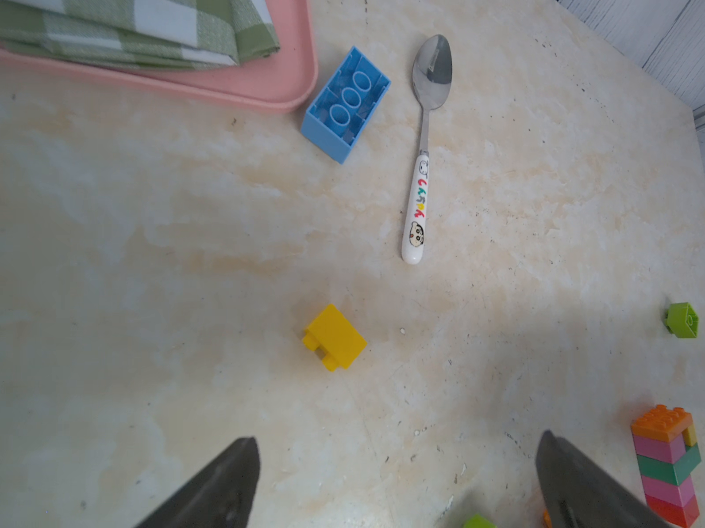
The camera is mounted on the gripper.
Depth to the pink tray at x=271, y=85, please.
0.186 m, roughly.
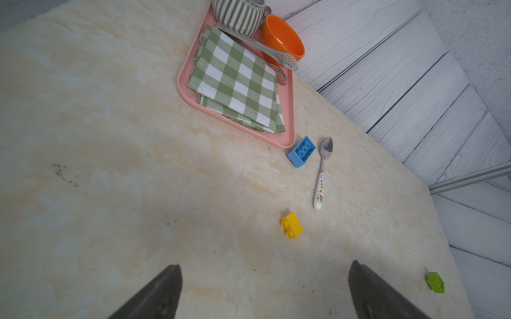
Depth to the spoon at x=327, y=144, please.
0.410 m, roughly.
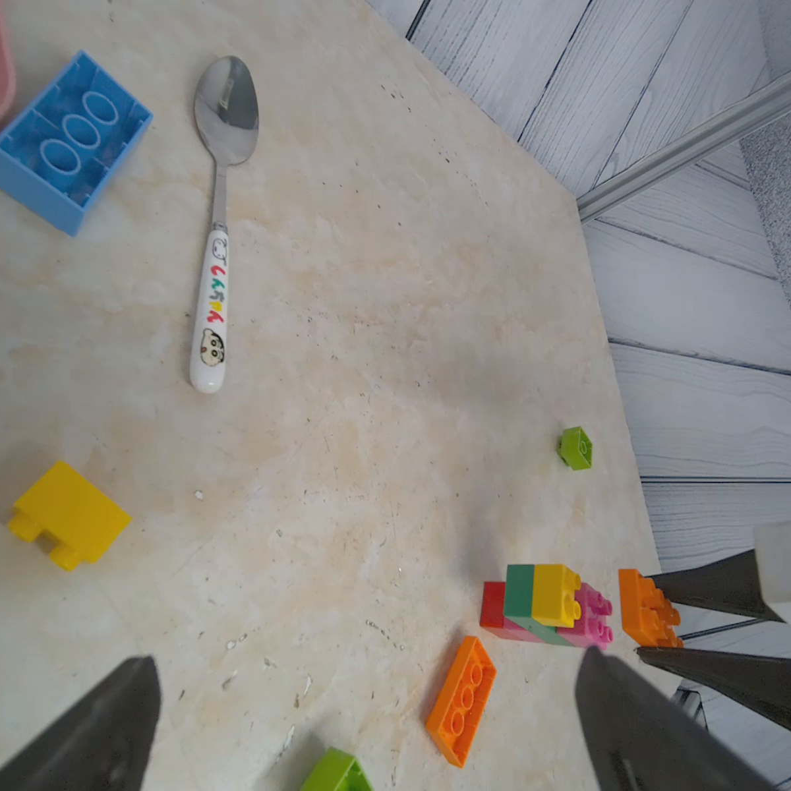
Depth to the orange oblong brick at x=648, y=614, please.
0.226 m, roughly.
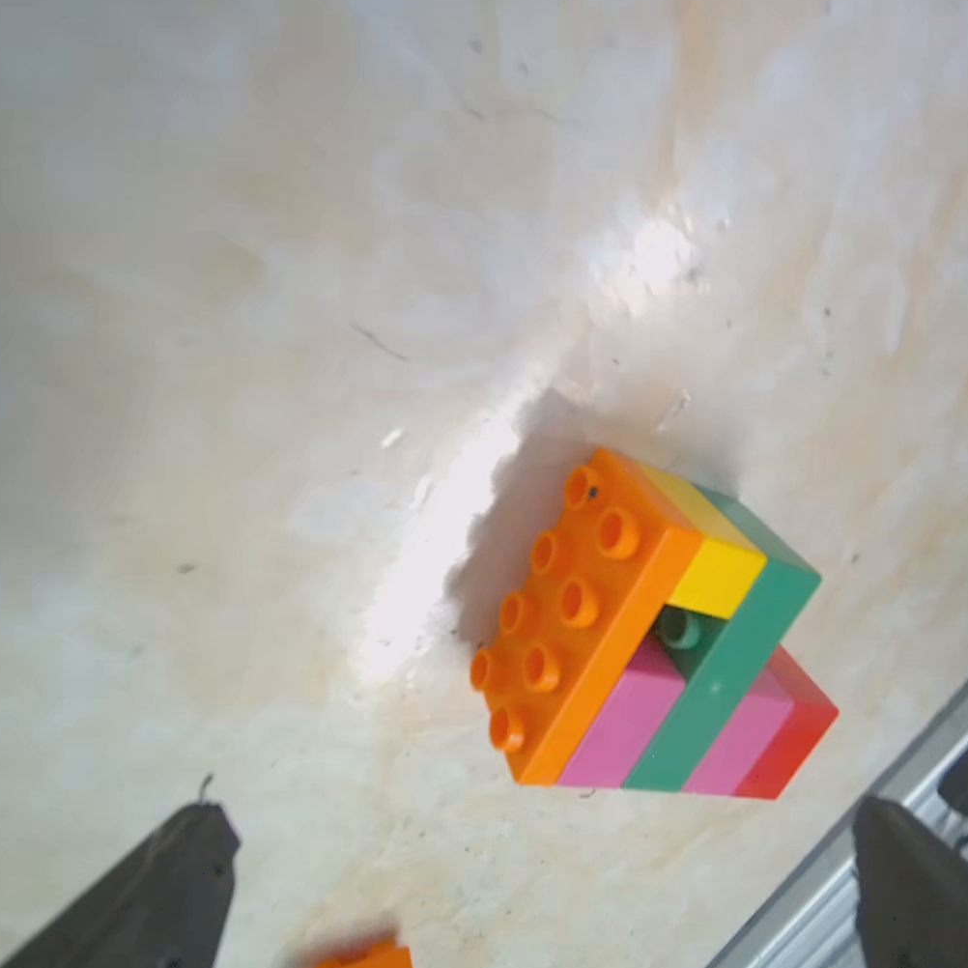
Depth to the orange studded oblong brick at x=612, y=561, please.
0.133 m, roughly.
